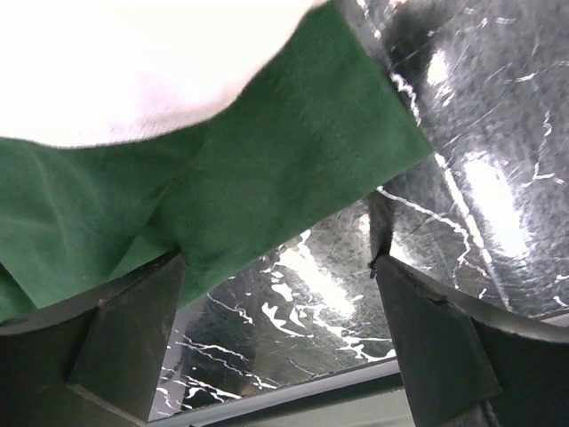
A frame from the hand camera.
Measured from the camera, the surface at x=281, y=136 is 113 mm away.
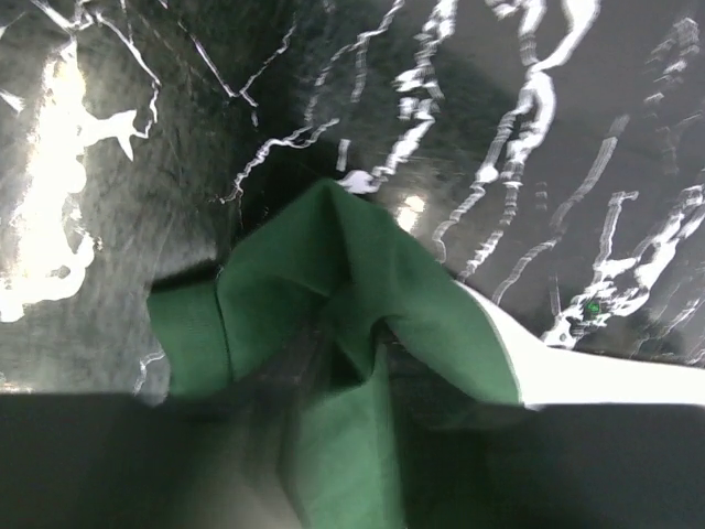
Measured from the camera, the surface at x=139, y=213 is 142 mm away.
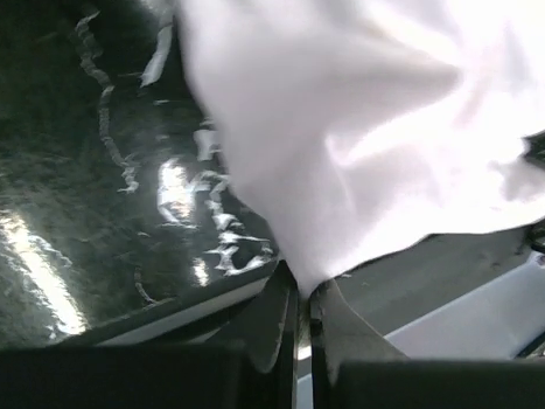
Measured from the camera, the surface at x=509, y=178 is 237 mm away.
